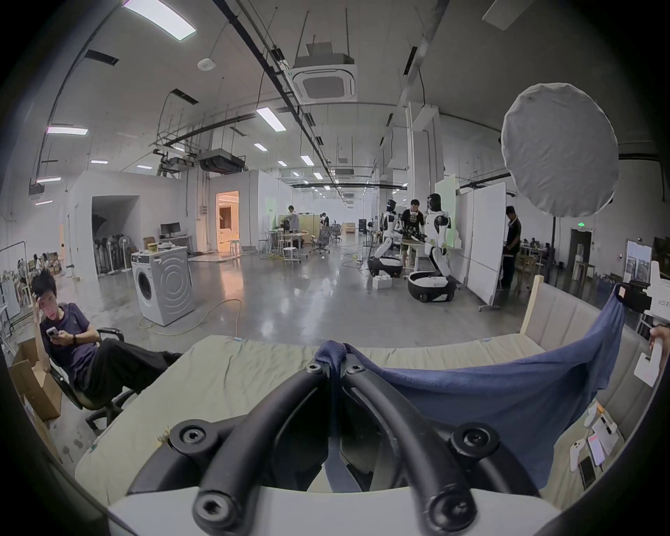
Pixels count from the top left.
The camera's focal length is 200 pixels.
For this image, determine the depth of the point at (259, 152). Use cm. 639.4 centimetres
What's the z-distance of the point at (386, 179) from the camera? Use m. 6.754 metres
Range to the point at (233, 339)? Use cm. 96.8 centimetres
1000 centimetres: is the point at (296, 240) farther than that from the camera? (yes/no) No
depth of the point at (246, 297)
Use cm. 283.6 centimetres
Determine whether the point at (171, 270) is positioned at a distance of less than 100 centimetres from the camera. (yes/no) No
